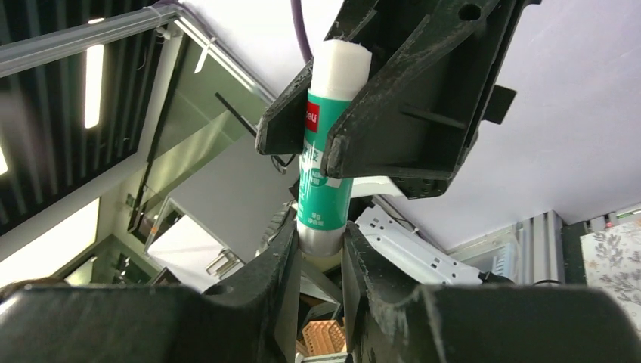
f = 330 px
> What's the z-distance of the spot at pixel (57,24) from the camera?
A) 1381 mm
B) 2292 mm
B)
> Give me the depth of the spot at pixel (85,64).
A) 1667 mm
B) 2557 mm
B)
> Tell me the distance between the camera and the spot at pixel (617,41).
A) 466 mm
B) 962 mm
A)
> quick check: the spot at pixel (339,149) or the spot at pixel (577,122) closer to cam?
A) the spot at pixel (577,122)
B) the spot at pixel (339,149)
B)
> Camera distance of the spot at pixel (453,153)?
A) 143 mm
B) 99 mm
A)
